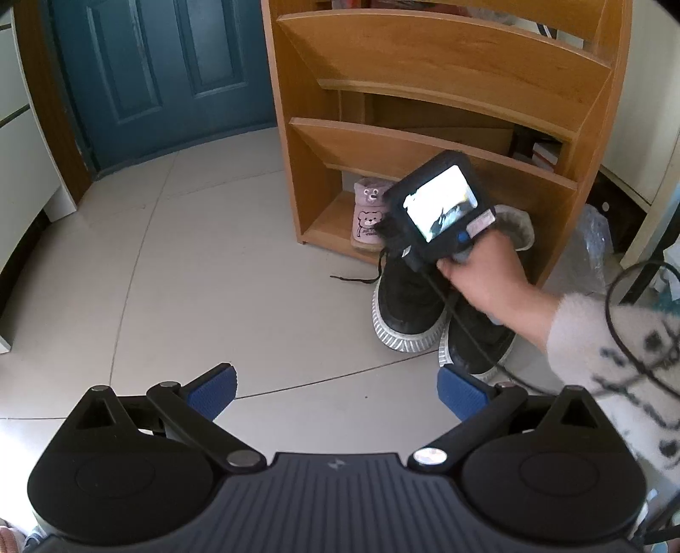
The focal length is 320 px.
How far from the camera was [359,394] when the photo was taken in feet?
1.174

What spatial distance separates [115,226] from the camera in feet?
2.214

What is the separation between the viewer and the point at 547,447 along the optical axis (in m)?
0.055

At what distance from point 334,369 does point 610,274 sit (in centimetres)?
56.5

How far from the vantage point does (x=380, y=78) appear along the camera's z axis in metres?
0.371

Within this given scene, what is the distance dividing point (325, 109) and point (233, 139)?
2.175 ft

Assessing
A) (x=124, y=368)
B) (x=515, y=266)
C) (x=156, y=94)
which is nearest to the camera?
(x=515, y=266)

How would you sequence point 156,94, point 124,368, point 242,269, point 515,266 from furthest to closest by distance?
point 156,94, point 242,269, point 124,368, point 515,266

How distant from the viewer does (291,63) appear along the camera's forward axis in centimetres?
36.0

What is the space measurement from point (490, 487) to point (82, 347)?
60.3 centimetres

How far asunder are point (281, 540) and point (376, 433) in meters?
0.312

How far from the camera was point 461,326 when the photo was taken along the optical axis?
346 mm

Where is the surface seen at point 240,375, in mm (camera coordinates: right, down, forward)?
(-125, 105, 379)

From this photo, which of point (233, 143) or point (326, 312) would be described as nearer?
point (326, 312)

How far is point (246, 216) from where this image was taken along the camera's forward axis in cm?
62.7

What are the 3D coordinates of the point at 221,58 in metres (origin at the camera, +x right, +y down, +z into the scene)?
(-0.416, -0.832, 0.842)

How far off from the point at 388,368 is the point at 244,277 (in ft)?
0.904

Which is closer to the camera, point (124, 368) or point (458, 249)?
point (458, 249)

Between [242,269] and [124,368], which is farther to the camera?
[242,269]

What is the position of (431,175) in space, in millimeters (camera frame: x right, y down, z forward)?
(86, -109, 271)

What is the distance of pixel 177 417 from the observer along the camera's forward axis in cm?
7.5

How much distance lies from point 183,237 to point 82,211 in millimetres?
592

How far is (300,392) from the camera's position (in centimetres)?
36.3
